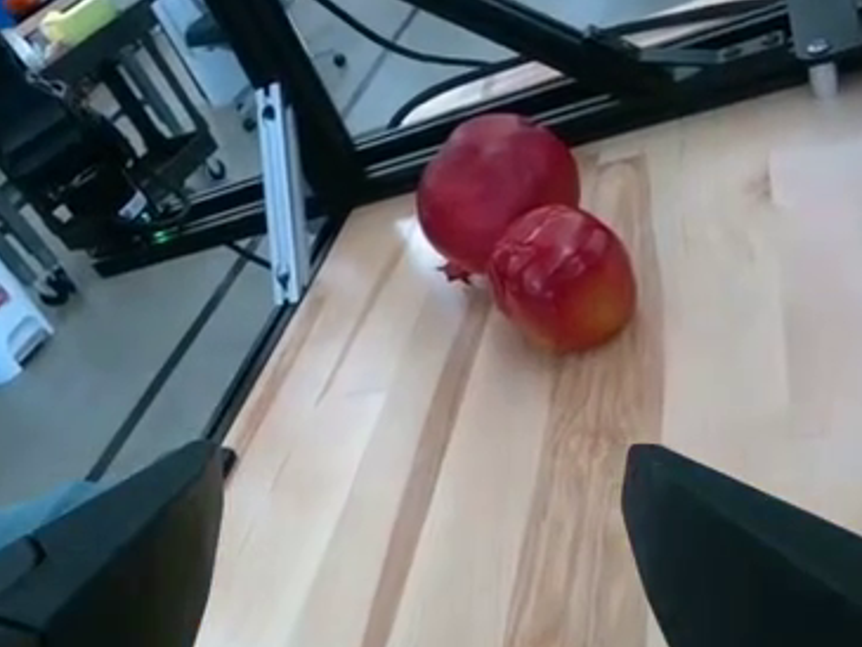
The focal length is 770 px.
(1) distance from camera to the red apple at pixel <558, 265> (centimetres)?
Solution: 32.1 centimetres.
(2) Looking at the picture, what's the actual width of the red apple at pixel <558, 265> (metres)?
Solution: 0.065 metres.
